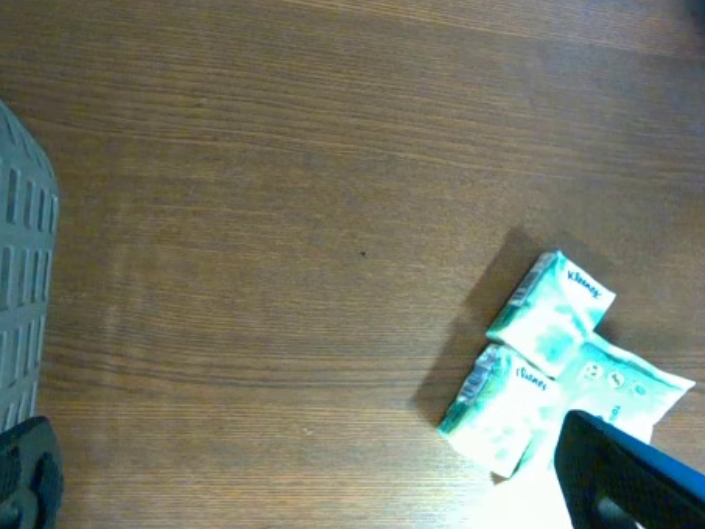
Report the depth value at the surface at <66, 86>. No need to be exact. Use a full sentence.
The camera sees the surface at <66, 86> at a depth of 32 cm.

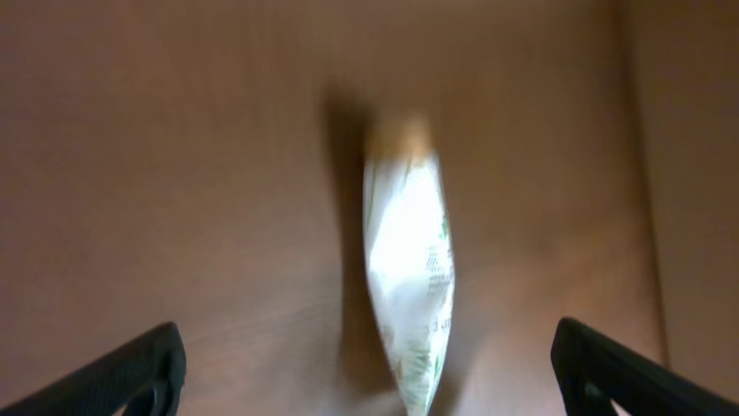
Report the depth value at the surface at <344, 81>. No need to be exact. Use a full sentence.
The camera sees the surface at <344, 81> at a depth of 28 cm.

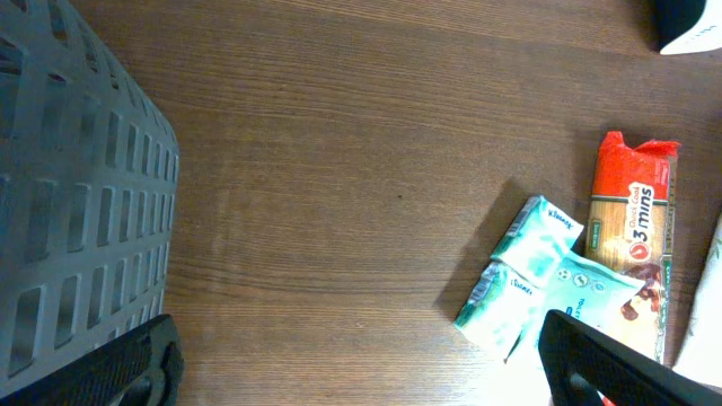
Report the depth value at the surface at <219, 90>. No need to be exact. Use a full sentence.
The camera sees the surface at <219, 90> at a depth of 33 cm.

